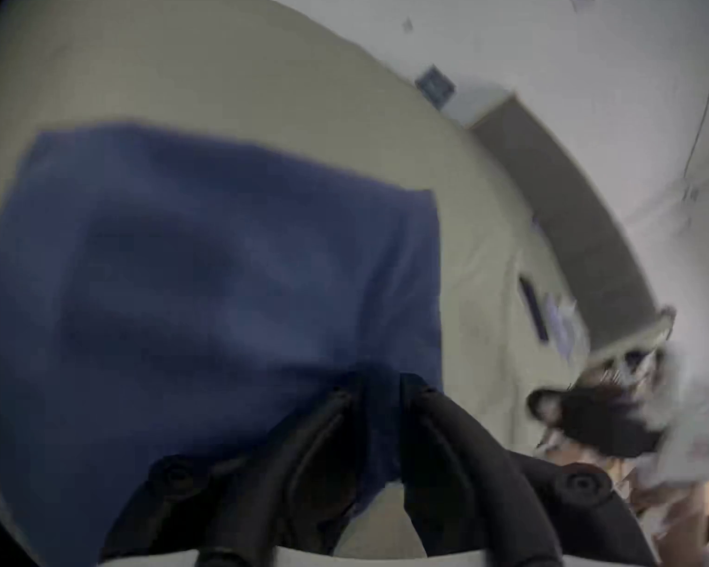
Between point (213,334) and point (465,110), what's closest to the camera?
point (213,334)
Estimate the distance between the camera and point (455,153). Measure in mm.
543 millimeters
Depth to point (615,235), please. Measure in mm.
543 millimeters
Tell me how far into the scene point (244,134) sits, measured from the camera. Measure in mm.
162 millimeters
